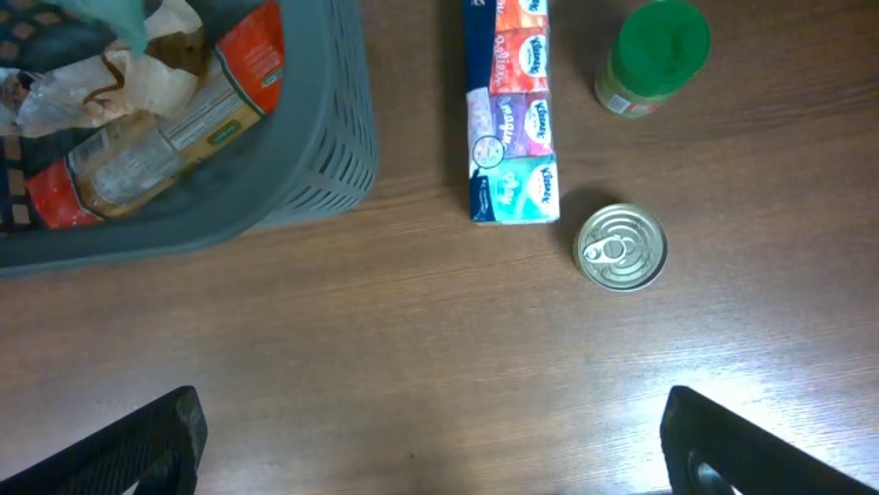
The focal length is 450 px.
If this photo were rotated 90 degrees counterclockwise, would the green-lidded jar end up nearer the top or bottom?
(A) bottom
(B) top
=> B
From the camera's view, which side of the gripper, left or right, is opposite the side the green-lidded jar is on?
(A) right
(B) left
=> B
